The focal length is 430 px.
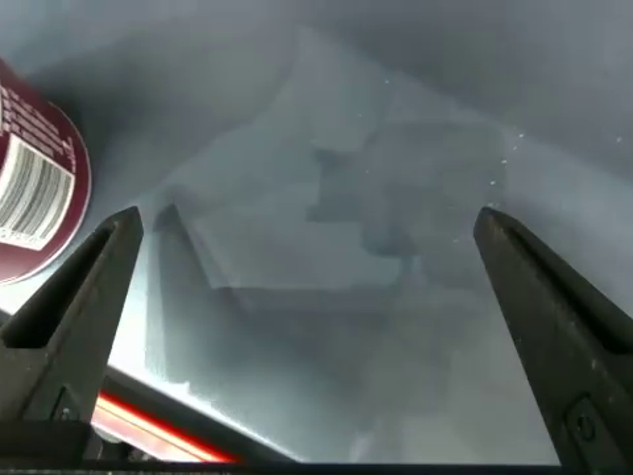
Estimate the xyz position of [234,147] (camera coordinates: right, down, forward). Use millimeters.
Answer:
(-29, -32, 152)

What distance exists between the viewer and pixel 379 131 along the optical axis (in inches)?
6.38

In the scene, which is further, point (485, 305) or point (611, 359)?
point (485, 305)

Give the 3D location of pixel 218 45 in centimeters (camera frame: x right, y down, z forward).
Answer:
(-3.7, -7.1, 15.8)

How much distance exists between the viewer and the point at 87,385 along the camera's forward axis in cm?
8.6

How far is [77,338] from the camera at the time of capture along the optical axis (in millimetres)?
81

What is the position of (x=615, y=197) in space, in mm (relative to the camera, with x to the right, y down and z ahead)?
(109, -15, 171)

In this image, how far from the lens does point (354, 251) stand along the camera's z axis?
15.3 centimetres

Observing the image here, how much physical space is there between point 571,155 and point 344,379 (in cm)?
11.8

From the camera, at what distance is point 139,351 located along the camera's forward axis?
13.8 cm

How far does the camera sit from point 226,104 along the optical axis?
0.155 metres

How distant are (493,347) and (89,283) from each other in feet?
0.426

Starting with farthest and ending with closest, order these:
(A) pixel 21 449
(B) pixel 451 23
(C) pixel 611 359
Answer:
(B) pixel 451 23
(C) pixel 611 359
(A) pixel 21 449

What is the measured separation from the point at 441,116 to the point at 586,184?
0.059 meters

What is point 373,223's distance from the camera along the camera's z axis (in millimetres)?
156

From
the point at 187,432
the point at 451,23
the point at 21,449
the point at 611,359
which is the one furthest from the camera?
the point at 451,23

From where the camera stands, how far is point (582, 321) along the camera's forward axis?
0.301 ft

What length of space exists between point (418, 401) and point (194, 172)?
0.108 m

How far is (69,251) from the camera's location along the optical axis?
14.6cm

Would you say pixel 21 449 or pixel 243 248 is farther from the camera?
pixel 243 248

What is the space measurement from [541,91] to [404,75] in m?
0.053
